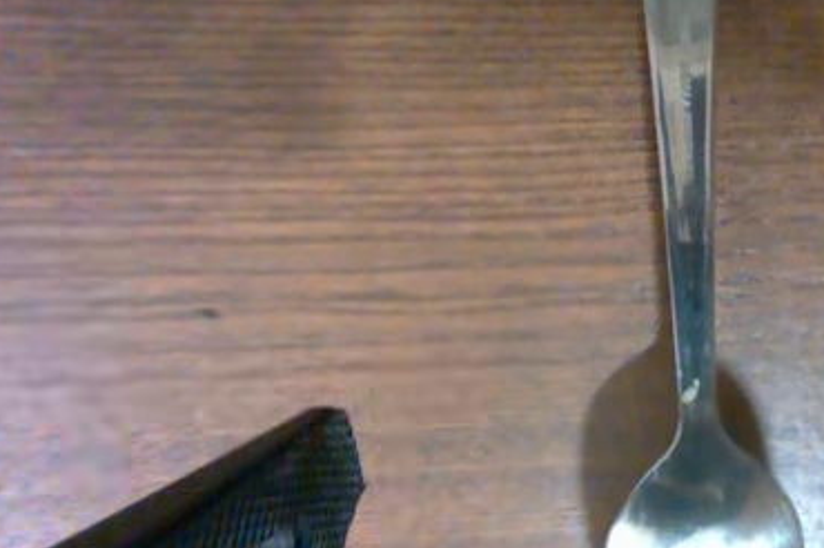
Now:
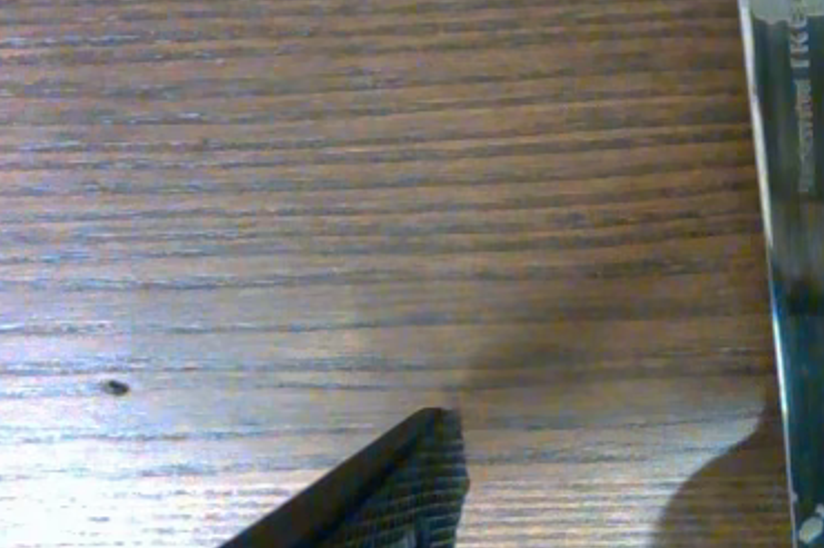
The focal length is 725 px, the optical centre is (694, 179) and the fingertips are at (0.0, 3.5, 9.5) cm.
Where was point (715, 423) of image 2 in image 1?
[629, 335]
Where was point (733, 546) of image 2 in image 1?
[641, 421]
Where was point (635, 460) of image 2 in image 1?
[575, 362]
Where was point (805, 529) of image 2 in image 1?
[686, 394]
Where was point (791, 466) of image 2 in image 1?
[678, 356]
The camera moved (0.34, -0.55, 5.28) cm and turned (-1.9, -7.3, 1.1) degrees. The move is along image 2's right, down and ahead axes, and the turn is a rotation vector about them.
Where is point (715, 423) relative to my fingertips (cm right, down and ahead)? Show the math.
Same point in image 1: (629, 335)
Lens distortion: small
Without the rotation = (629, 335) rotated by (1.9, 7.3, -1.1) degrees = (724, 310)
Disparity in y = 310 - 423 = -113 px
Pixels from centre = 310 - 179 = 131 px
Depth = (focal length · move down - pixels from centre · move ahead) / disparity = (725 · (-0.55) - 131 · 5.28) / (-113) = (-398.75 - 691.68) / (-113) = -1090.43 / (-113) = 9.6 cm
Right of the camera = (x - centre x) · depth / focal length = (715 - 694) · 9.6 / 725 = 0.3 cm
Down from the camera = (y - centre y) · depth / focal length = (423 - 179) · 9.6 / 725 = 3.2 cm
Offset = (right, down, depth) - fingertips = (0.3, 3.2, 9.6) - (0.0, 3.5, 9.5) = (0.3, -0.3, 0.1) cm
Would the fingertips close on that exact spot? yes
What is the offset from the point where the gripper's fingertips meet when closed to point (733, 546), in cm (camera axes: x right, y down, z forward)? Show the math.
Same point in image 1: (641, 421)
Lens distortion: small
Without the rotation = (641, 421) rotated by (1.9, 7.3, -1.1) degrees = (738, 394)
Disparity in y = 394 - 546 = -152 px
Pixels from centre = 394 - 179 = 215 px
Depth = (focal length · move down - pixels from centre · move ahead) / disparity = (725 · (-0.55) - 215 · 5.28) / (-152) = (-398.75 - 1135.2) / (-152) = -1533.95 / (-152) = 10.1 cm
Right of the camera = (x - centre x) · depth / focal length = (733 - 694) · 10.1 / 725 = 0.5 cm
Down from the camera = (y - centre y) · depth / focal length = (546 - 179) · 10.1 / 725 = 5.1 cm
Offset = (right, down, depth) - fingertips = (0.5, 5.1, 10.1) - (0.0, 3.5, 9.5) = (0.5, 1.6, 0.6) cm
Would the fingertips close on that exact spot? maybe
